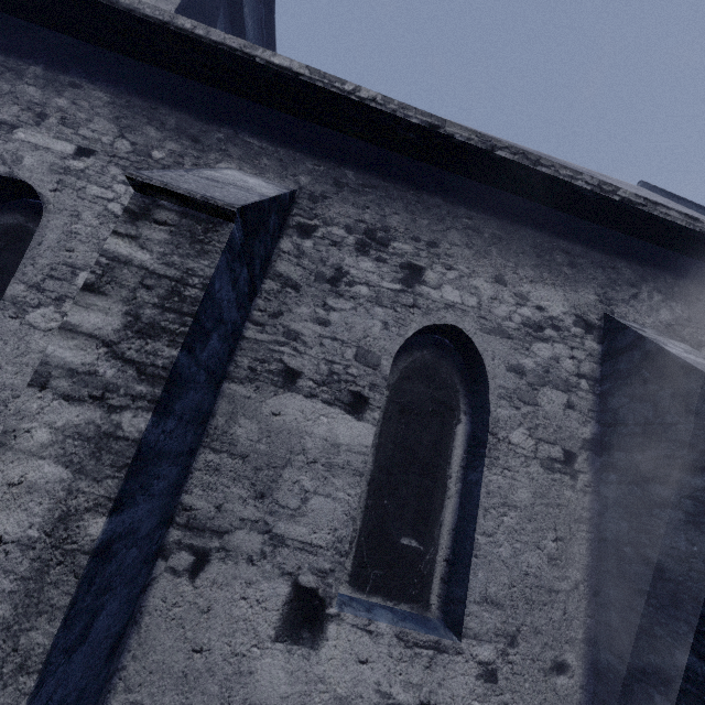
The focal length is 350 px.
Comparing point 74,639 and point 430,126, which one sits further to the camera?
point 430,126

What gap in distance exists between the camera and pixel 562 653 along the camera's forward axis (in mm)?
2961

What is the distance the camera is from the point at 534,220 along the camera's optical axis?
411 cm

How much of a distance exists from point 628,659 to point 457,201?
439cm

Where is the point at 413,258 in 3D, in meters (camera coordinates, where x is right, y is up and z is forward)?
(0.65, 1.00, 3.73)

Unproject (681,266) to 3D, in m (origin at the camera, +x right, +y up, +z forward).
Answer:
(4.00, 1.05, 4.29)

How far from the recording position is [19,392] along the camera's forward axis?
283 centimetres

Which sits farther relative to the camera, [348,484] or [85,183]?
[85,183]

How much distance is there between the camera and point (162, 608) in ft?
8.58

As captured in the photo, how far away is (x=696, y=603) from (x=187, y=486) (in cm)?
375

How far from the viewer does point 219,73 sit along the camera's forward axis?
3.64 meters

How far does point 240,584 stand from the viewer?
2.73 m

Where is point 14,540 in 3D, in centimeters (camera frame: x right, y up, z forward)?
(-152, -85, 159)

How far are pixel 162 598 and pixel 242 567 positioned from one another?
0.59 m

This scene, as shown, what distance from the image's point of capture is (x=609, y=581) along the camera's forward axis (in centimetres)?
303

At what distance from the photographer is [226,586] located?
2.71m

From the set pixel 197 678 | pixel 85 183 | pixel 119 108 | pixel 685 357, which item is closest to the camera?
pixel 197 678

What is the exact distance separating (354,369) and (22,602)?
2476 mm

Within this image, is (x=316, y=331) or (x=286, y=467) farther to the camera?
(x=316, y=331)

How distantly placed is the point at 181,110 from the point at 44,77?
53.1 inches

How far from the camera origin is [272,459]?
3.00 metres

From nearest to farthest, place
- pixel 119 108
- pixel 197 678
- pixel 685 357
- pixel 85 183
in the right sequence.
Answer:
pixel 197 678, pixel 685 357, pixel 85 183, pixel 119 108

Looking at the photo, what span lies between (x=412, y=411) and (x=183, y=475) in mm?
2186
